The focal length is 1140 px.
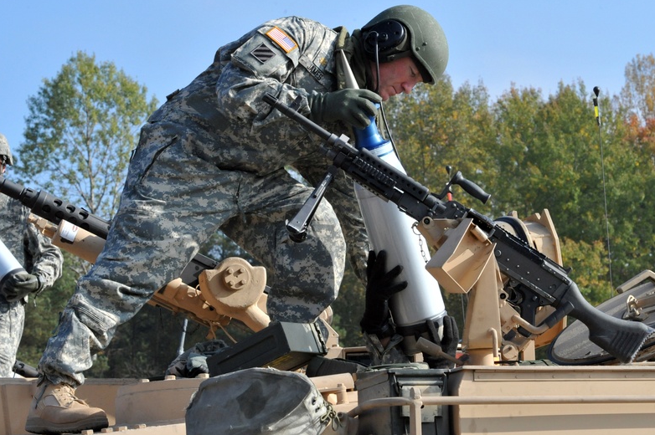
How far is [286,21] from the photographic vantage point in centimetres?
552

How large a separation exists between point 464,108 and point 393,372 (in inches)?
1363

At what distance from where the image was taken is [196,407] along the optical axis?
3.77 meters

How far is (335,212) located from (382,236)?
0.51 meters

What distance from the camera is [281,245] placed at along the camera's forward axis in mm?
5834

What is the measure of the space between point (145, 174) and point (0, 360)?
354 cm

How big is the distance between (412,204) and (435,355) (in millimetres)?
731

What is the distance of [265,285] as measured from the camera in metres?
7.11

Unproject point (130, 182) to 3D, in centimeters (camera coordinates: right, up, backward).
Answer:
(-93, 16, -536)

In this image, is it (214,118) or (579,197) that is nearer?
(214,118)

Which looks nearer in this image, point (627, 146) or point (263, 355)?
point (263, 355)

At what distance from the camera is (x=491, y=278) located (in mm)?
4725

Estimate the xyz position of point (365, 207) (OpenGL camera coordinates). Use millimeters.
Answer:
(195, 49, -5819)

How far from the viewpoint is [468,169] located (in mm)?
35501

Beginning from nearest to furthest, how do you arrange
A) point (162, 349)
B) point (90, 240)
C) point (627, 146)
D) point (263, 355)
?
point (263, 355), point (90, 240), point (162, 349), point (627, 146)

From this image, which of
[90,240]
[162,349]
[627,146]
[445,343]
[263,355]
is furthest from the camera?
[627,146]

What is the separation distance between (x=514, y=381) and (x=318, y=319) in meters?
2.46

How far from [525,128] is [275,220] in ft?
106

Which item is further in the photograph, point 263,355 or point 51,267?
point 51,267

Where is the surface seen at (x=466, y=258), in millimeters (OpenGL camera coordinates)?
(576, -169, -4707)

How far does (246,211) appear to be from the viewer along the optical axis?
220 inches

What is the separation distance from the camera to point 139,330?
29.8m

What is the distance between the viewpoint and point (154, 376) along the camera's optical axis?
5.18m
